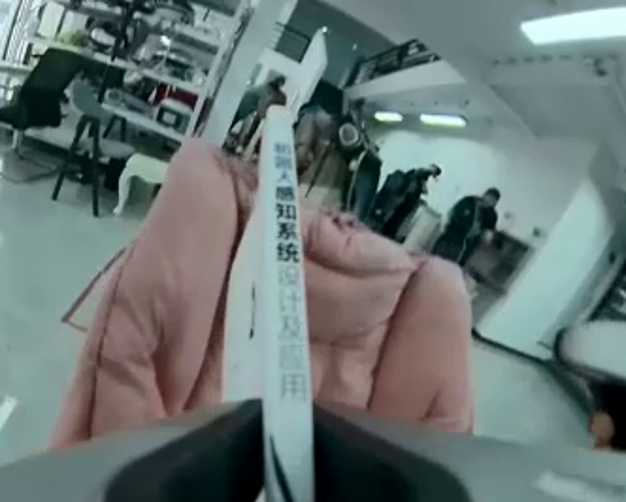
(1) What's the camera depth reading for the spot at (65, 180)?
(1) 34.4 in
(2) 65.1 in
Solution: 2
(2) Which one is less deep in the scene, the spot at (163, 102) or the spot at (417, 284)?
(1) the spot at (163, 102)
(2) the spot at (417, 284)
Solution: 2
(3) Is the spot at (31, 285) less than 20 in from the camera?
(1) No
(2) Yes
Solution: 1
(4) If I'm looking through this camera, how far away is the spot at (191, 299)?
(1) 13.4 in
(2) 57.4 in
(3) 6.5 in
(4) 27.8 in
Solution: 1
